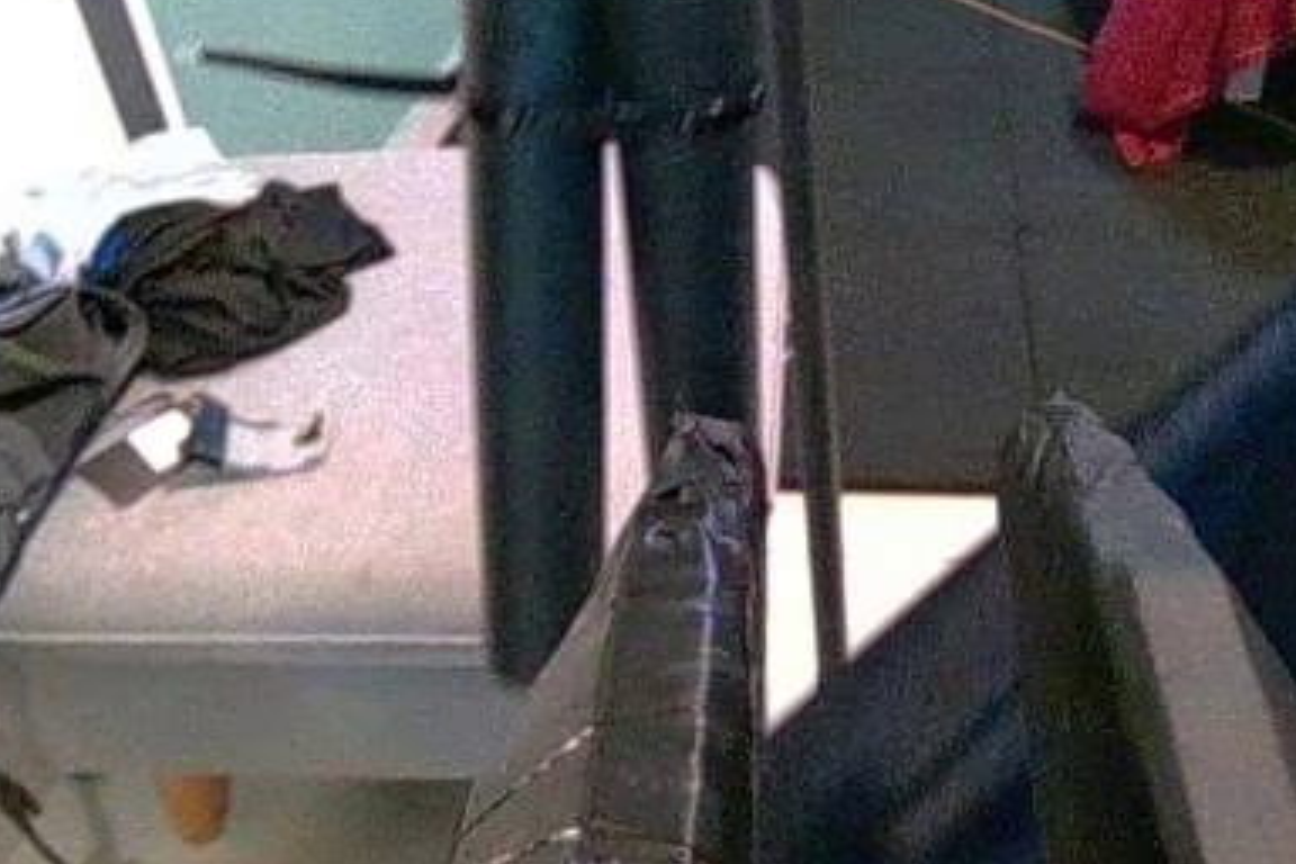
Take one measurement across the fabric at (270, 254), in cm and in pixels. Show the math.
Actual size ≈ 16.2 cm
Edge pixels: (140, 305), (361, 220)
Apparent size = √((361 − 140)² + (305 − 220)²) = 237 px
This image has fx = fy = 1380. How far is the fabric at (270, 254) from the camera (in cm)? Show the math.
Depth = focal length × actual size ÷ apparent size = 1380 × 16.2 ÷ 237 = 94.3 cm
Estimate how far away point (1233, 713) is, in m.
0.07
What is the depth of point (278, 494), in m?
0.78
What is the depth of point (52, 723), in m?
0.80
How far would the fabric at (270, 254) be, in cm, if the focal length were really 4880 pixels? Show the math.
Depth = focal length × actual size ÷ apparent size = 4880 × 16.2 ÷ 237 = 333.6 cm
